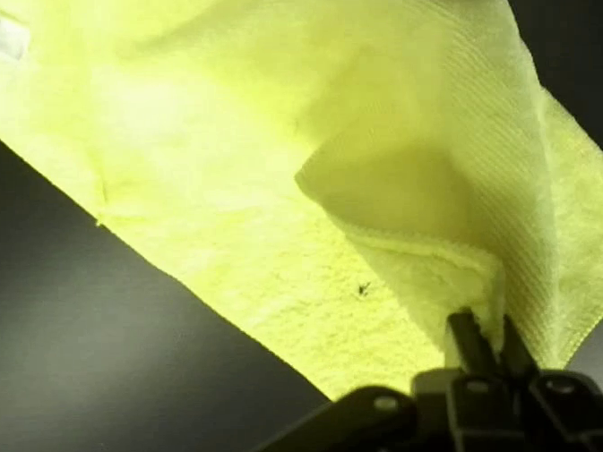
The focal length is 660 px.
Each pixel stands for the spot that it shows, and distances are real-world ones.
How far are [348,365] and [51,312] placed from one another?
0.171 meters

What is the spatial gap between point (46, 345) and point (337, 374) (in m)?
0.173

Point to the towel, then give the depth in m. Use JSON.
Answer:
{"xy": [216, 219], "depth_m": 0.323}

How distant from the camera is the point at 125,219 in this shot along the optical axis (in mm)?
337

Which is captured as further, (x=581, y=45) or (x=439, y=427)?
(x=581, y=45)

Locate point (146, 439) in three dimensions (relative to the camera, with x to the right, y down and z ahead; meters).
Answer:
(-0.090, 0.125, 0.387)

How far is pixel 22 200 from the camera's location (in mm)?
365

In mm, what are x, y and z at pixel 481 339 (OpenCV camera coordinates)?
(42, 27, 151)

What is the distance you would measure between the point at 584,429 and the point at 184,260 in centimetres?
25.5

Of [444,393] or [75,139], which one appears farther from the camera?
[75,139]

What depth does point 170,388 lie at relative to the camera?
373 mm

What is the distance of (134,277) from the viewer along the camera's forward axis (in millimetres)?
359

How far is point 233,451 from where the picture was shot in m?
0.371

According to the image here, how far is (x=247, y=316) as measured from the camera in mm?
331

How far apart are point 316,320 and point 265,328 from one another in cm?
2.6

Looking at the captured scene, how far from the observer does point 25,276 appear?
37.7 cm

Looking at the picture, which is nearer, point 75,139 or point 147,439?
point 75,139

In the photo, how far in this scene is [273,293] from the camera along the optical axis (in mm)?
328
